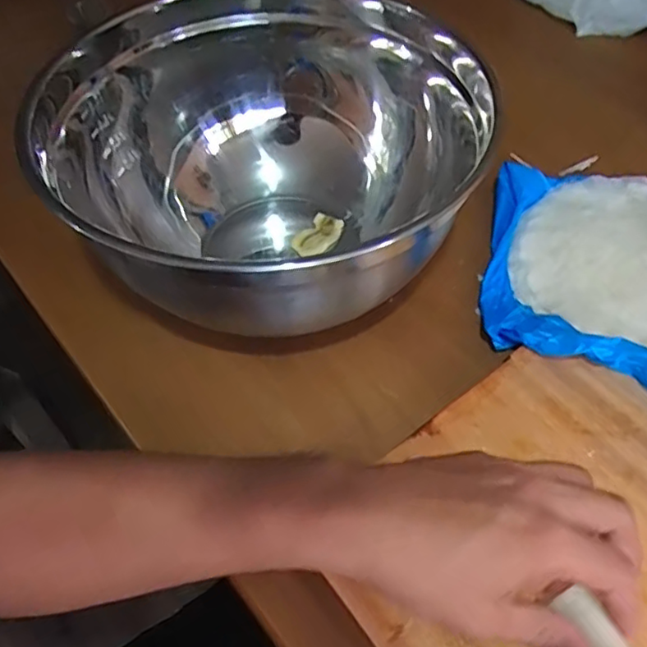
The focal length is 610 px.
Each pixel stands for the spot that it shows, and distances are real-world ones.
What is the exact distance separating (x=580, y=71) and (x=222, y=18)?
444 millimetres

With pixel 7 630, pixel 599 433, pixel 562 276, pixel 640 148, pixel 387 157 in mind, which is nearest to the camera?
pixel 599 433

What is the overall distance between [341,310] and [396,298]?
114 millimetres

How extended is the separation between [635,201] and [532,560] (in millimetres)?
395

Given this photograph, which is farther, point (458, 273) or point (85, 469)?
point (458, 273)

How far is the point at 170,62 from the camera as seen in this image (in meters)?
0.505

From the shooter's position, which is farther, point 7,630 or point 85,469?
point 7,630

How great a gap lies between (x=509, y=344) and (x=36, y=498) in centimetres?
32.9

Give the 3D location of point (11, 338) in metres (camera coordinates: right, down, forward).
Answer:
(-0.825, 0.039, 1.633)

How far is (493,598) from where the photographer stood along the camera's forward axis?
284 mm

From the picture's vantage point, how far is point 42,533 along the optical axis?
1.062 ft

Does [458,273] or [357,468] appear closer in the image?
[357,468]

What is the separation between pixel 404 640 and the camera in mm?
343

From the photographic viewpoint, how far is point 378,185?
474 mm

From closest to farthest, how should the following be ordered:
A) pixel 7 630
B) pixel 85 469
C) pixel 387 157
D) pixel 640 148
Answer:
pixel 85 469
pixel 387 157
pixel 640 148
pixel 7 630

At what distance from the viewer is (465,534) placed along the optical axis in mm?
283

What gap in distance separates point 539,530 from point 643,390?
0.644ft

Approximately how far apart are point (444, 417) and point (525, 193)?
246 mm

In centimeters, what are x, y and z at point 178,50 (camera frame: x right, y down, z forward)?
(-12.1, -22.8, 50.5)

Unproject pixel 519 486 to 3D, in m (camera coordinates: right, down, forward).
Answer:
(0.095, 0.079, 0.300)

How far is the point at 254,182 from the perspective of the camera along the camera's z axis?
1.764 ft

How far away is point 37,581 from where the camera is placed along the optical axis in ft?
1.067

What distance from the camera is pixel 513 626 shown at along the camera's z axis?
0.299 meters
